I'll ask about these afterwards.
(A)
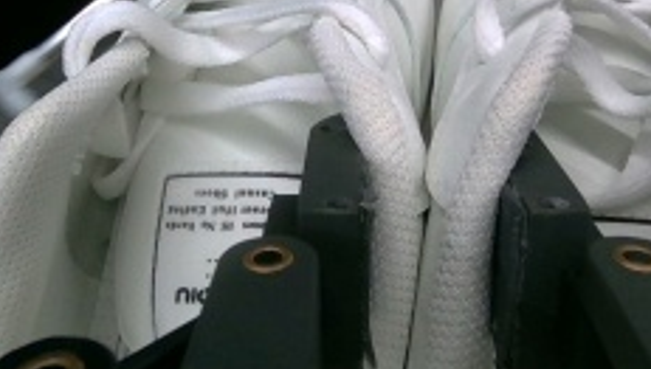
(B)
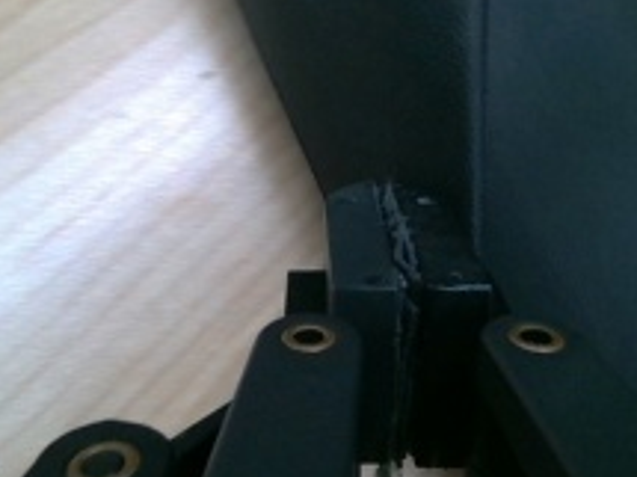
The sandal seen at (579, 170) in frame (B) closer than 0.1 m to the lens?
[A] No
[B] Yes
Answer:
[A] No
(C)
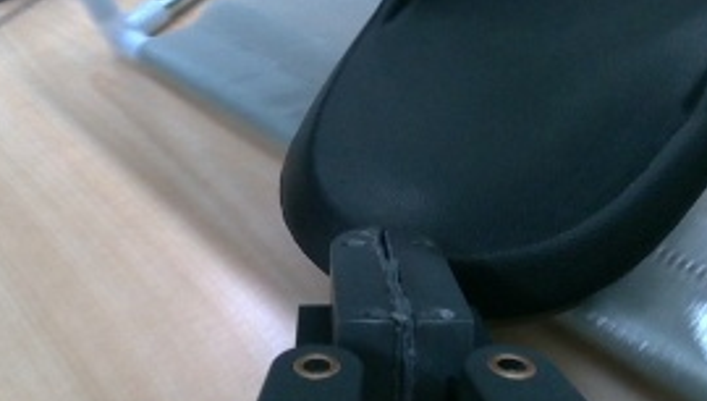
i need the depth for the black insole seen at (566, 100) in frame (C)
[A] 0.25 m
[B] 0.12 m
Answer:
[B] 0.12 m
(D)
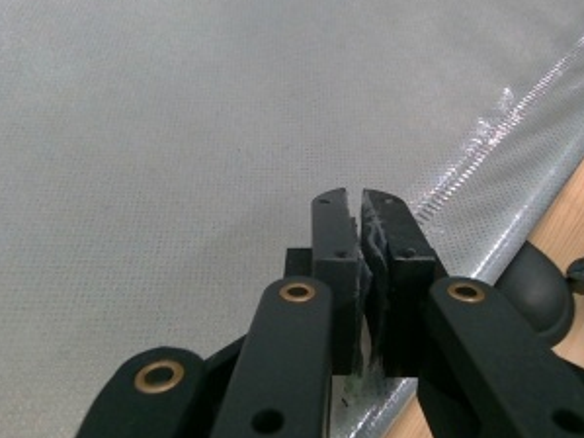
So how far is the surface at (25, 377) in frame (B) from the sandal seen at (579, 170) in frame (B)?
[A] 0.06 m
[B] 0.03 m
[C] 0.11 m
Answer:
[C] 0.11 m
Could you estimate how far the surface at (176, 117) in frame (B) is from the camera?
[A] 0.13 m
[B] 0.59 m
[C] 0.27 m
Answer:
[A] 0.13 m
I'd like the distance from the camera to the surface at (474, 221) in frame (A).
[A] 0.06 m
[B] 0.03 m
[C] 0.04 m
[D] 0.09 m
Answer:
[D] 0.09 m
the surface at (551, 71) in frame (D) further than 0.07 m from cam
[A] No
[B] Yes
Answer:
[B] Yes
